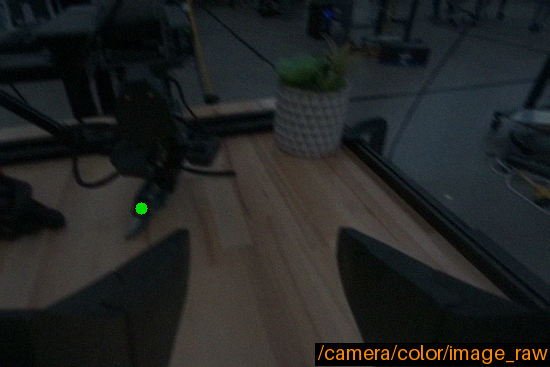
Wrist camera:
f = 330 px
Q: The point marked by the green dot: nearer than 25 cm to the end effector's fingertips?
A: No.
